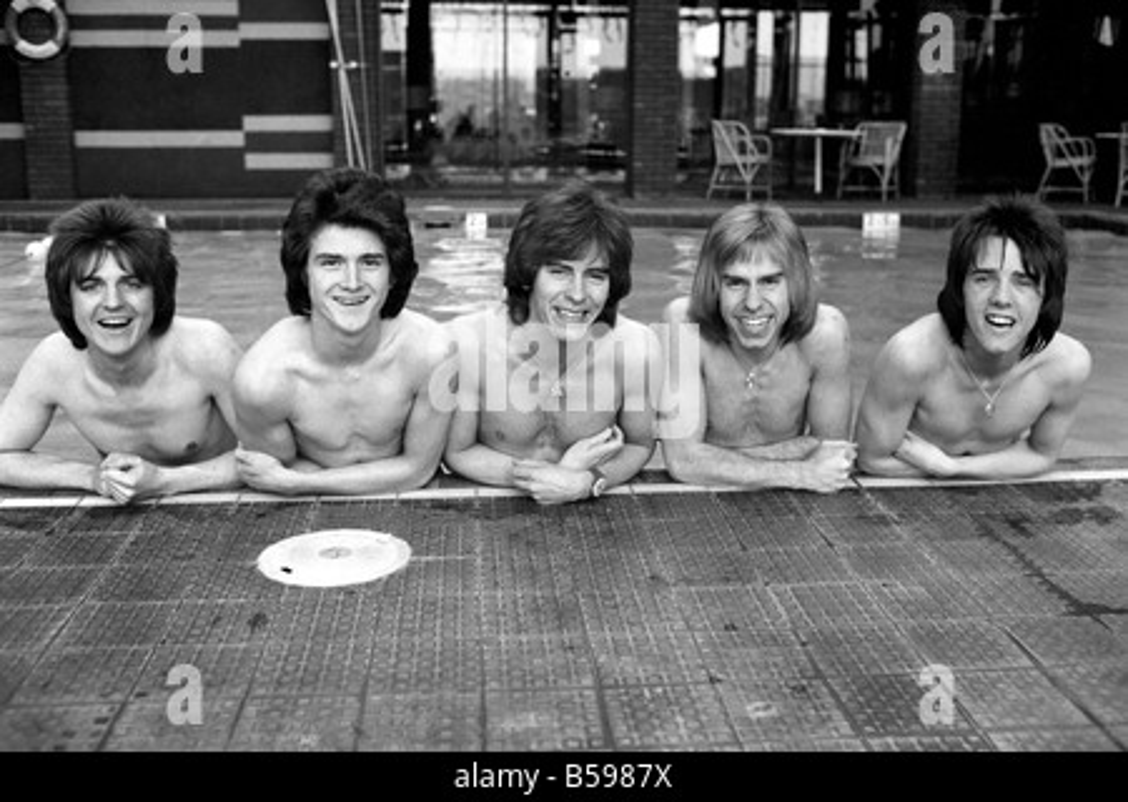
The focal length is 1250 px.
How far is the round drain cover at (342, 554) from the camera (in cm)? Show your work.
Edges: (255, 564), (411, 552)
Physical size ≈ 37.7 cm
Size in pixels = √((411 - 255)² + (564 - 552)²) = 156 px
Depth = focal length × physical size / size in pixels = 1250 × 37.7 / 156 = 302.1 cm
